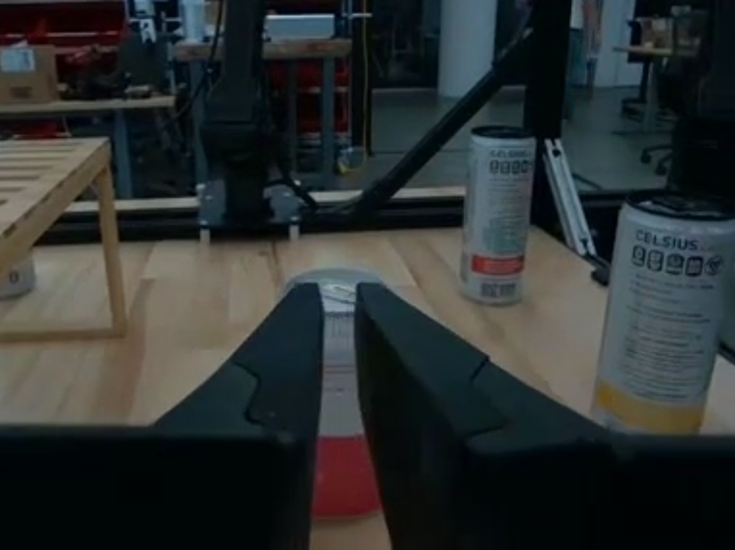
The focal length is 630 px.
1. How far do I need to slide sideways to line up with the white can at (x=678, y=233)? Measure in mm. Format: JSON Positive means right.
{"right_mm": 185}
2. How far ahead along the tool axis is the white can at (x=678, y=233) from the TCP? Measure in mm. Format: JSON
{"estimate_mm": 195}
